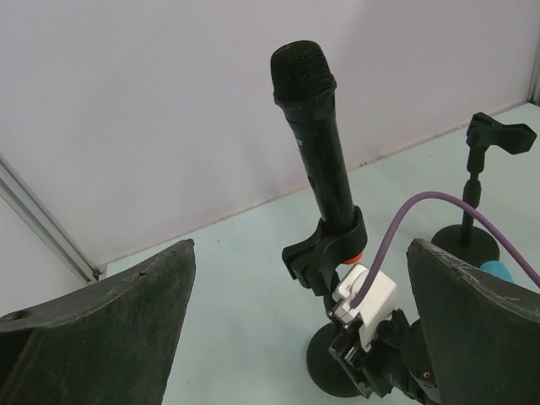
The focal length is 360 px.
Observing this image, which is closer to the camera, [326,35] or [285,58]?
[285,58]

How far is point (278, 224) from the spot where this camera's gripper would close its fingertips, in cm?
61.9

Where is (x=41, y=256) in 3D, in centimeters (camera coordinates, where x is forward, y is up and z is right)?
(70.4, -9.8, -41.5)

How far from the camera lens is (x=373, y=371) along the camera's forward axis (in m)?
0.347

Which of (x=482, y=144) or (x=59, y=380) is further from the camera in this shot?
(x=482, y=144)

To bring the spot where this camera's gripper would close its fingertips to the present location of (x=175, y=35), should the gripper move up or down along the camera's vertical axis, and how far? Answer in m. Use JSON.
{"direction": "up", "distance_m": 0.298}

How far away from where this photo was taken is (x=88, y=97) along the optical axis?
2.091 ft

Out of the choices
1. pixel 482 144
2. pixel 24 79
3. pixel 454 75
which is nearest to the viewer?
pixel 482 144

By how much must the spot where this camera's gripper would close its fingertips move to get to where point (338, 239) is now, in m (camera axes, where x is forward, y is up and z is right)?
(0.212, -0.018, 0.057)

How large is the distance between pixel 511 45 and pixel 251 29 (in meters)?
0.638

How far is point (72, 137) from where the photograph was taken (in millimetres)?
666

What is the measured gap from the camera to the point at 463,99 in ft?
2.818

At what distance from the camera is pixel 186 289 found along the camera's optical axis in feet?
0.461

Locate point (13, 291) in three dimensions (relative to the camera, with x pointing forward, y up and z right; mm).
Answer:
(599, -138, -395)

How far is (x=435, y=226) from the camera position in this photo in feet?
2.127

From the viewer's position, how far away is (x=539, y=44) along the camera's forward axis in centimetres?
83.0

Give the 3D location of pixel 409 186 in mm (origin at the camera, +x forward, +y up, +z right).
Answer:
(757, 35, 302)

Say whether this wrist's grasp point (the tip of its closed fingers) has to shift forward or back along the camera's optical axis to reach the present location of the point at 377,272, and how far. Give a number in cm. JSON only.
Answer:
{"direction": "forward", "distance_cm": 19.4}

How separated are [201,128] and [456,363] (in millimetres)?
676

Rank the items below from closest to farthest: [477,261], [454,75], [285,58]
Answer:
[285,58], [477,261], [454,75]

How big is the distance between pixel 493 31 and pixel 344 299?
78.2 centimetres

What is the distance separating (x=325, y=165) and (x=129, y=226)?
1.967 ft

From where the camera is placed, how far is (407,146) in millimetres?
893

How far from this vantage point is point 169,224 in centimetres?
81.6

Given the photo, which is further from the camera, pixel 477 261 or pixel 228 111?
pixel 228 111

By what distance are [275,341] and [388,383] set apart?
23.7cm

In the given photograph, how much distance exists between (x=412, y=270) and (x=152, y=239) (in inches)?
29.65
